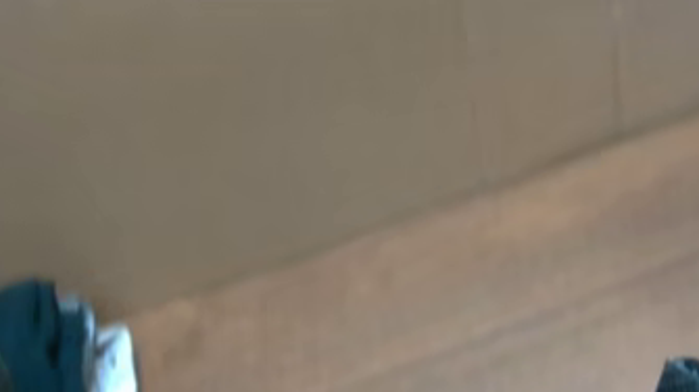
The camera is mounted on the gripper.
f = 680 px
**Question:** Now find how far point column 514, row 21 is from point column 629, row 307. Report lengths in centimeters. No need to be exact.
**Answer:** About 24 centimeters.

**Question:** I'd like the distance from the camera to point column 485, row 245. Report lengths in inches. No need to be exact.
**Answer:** About 23 inches.

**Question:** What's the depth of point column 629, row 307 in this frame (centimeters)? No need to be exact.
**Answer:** About 49 centimeters.

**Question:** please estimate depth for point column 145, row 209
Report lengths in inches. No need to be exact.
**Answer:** About 22 inches.

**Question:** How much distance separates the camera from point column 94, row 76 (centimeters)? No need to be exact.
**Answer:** About 49 centimeters.

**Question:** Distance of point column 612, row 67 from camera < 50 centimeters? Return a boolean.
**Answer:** False

